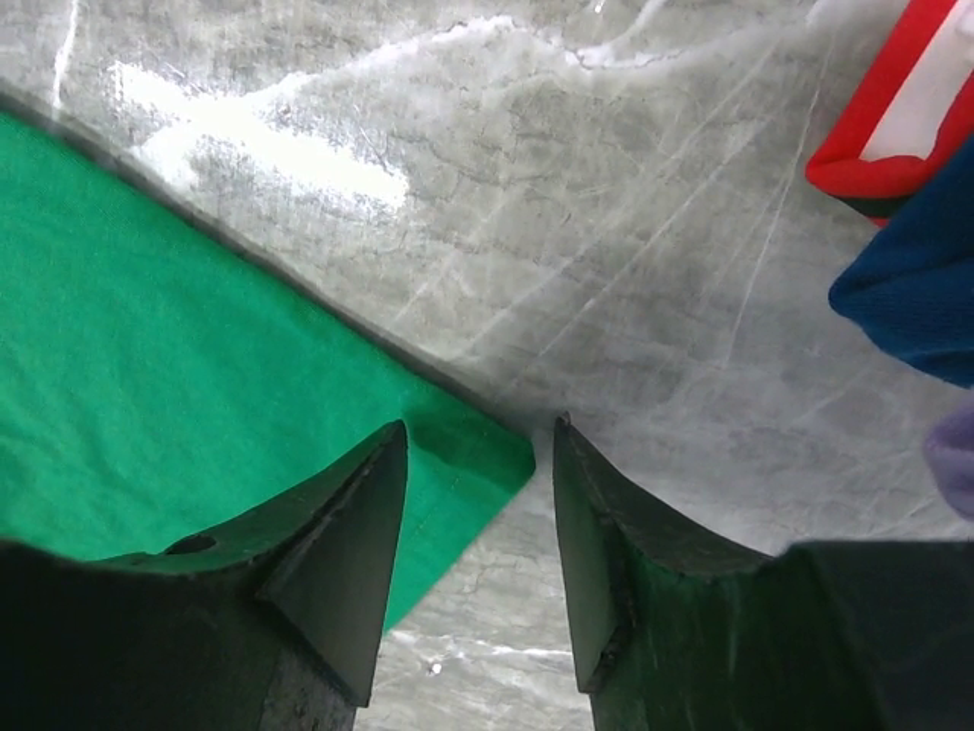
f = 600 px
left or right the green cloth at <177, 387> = left
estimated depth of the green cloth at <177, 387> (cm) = 17
